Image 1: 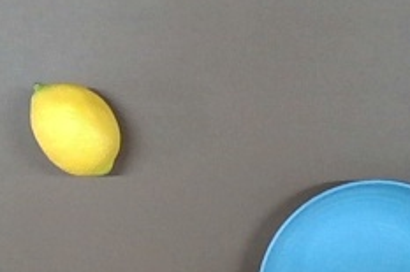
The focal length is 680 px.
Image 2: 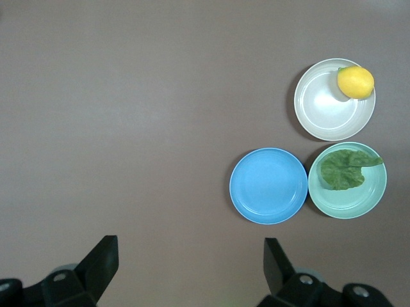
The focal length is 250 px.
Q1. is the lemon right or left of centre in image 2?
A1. Right

